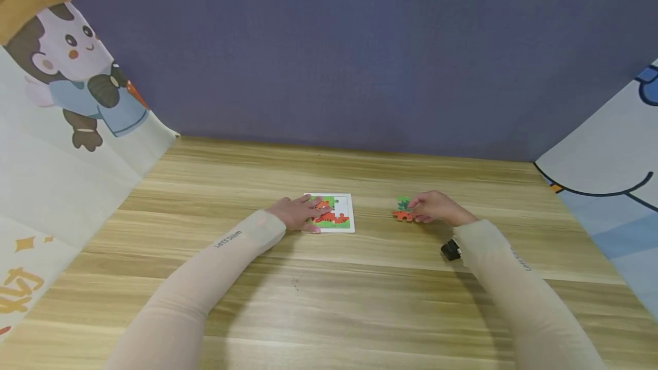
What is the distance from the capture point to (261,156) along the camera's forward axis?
2.027 feet

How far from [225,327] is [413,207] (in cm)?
41.1

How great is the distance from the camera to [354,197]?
55.1 centimetres

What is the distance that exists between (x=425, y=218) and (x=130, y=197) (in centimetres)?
63.3

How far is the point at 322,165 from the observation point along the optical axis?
61.2cm

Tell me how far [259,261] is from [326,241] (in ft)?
0.431

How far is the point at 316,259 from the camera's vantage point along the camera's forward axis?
0.444 metres

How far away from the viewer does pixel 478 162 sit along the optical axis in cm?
65.4

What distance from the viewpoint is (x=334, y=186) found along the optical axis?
0.567 m

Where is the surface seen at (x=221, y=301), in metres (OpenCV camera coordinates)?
(-0.170, 0.210, 0.390)

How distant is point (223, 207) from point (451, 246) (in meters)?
0.445

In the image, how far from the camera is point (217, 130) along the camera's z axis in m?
0.632

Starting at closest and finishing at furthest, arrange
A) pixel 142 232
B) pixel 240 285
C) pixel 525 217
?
pixel 240 285, pixel 142 232, pixel 525 217

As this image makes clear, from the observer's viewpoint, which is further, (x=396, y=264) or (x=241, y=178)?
(x=241, y=178)

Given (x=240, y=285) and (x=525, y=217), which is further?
(x=525, y=217)

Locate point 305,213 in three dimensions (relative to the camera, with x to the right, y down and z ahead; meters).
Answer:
(-0.039, 0.059, 0.457)

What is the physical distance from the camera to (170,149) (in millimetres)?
631

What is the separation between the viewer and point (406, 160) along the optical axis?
0.643 m

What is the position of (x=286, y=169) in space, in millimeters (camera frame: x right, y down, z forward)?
(-97, -44, 594)

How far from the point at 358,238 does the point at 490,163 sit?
46.1 cm

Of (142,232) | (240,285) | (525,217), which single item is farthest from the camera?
(525,217)

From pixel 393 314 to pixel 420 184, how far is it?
1.103ft

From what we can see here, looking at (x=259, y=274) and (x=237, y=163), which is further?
(x=237, y=163)
